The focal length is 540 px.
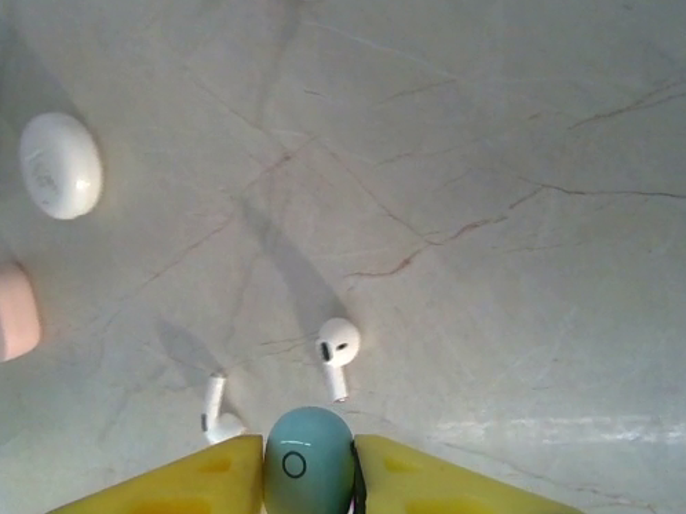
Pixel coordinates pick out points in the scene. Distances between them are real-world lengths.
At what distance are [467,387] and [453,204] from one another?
5.5 cm

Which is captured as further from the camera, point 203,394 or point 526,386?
point 203,394

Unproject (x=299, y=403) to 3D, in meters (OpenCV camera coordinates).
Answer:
(-0.017, 0.056, 0.207)

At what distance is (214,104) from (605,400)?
15.6cm

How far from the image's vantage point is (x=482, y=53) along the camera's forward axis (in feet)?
0.461

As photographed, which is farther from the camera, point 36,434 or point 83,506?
point 36,434

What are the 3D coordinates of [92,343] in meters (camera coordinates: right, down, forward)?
(-0.138, 0.048, 0.288)

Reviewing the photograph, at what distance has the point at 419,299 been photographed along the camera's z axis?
167mm

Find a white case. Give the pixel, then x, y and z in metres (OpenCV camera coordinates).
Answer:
(61, 164), at (-0.124, -0.041, 0.230)

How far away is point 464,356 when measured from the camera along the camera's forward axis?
0.164 meters

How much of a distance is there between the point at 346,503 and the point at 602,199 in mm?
94

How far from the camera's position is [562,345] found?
0.481 ft

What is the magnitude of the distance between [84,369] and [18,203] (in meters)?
0.105

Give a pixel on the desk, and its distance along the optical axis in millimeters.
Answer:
[526,134], 139 millimeters

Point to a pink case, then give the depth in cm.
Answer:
(7,310), 29.8 cm

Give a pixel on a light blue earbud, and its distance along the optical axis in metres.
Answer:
[306,467], 0.081 metres

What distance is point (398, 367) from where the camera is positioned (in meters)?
0.178

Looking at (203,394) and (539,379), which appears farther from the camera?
(203,394)

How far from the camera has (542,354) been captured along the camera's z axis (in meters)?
0.150

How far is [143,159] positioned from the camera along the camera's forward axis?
8.90 inches

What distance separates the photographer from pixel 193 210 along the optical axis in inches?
8.50
